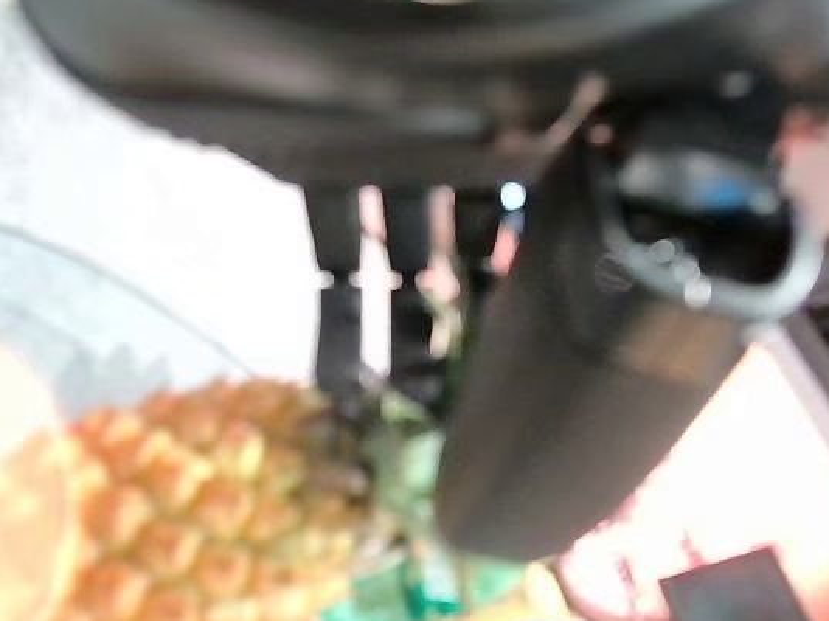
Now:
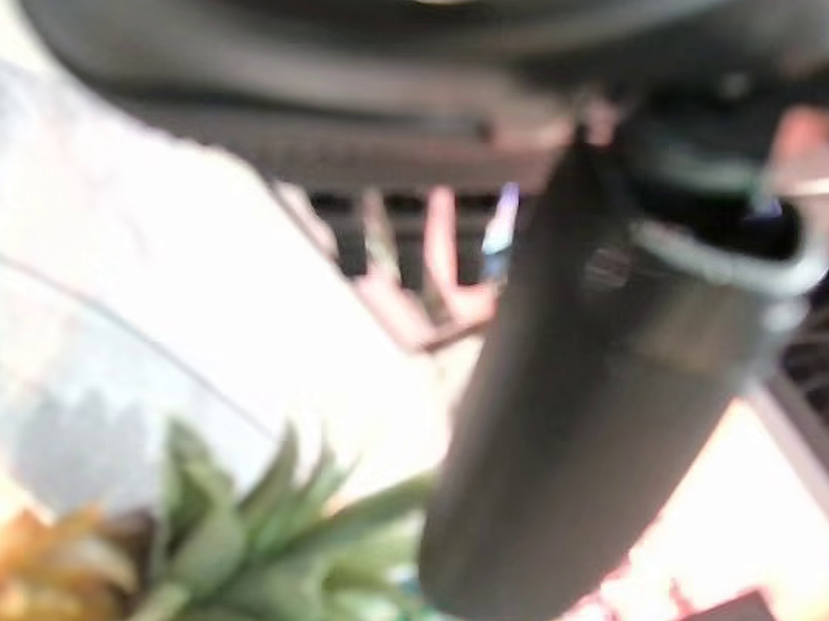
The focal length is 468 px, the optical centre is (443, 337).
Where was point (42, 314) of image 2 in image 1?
[71, 269]
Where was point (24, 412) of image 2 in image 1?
[59, 362]
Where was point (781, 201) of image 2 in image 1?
on the gripper
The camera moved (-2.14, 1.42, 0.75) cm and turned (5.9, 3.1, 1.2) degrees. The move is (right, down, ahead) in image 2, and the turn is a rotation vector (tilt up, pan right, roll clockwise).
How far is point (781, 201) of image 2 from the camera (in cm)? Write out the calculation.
Same point in image 1: it moves with the camera, so can't triangulate
Estimated depth ≈ 5.3 cm
